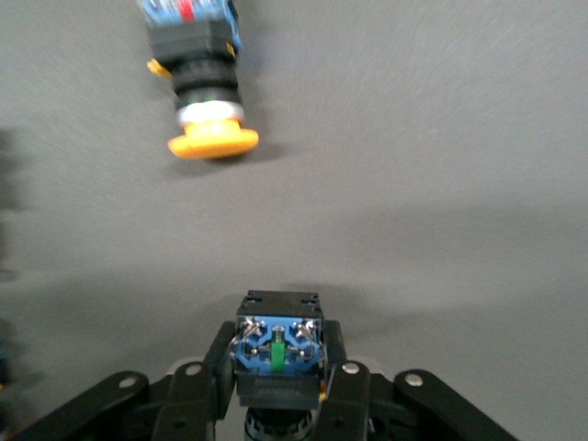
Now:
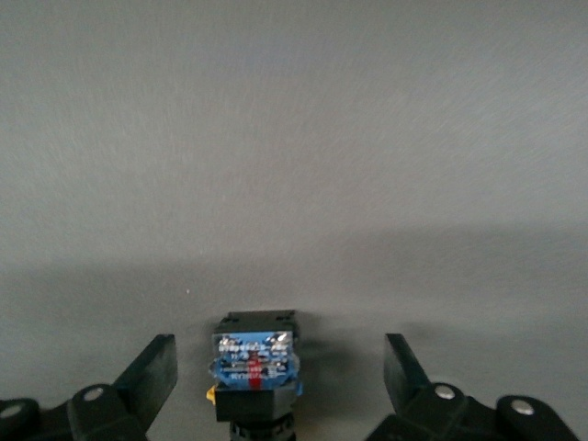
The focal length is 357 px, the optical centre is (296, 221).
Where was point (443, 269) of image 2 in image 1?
out of view
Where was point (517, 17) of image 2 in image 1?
out of view
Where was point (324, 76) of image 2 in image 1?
out of view
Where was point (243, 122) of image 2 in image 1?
out of view
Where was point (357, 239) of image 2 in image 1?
out of view
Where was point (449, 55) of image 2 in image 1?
out of view
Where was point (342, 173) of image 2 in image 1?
out of view
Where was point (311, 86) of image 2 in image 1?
out of view
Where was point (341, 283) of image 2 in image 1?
out of view
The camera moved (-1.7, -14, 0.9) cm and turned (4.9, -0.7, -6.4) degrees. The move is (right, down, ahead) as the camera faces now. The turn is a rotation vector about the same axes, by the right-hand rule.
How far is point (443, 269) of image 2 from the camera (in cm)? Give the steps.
In image 1: out of view, so can't triangulate
Estimated depth ~ 16.7 cm
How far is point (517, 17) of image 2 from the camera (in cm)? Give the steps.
In image 1: out of view, so can't triangulate
Estimated depth ~ 16.0 cm
